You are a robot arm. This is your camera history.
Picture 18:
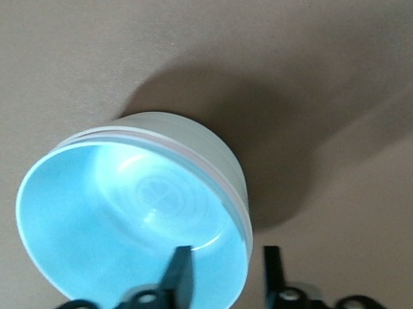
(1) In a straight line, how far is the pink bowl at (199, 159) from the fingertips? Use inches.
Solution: Distance is 1.9 inches.
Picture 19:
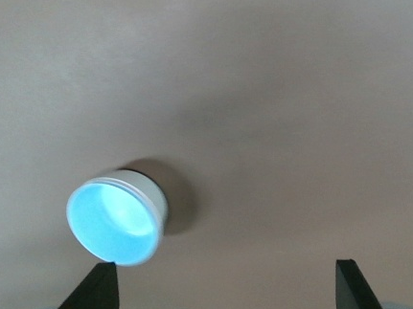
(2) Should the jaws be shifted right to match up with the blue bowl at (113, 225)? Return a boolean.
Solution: false
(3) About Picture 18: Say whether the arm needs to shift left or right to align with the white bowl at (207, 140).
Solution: Left!
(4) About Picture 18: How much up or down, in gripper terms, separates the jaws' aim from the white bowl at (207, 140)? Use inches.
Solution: It's 2.0 inches up.
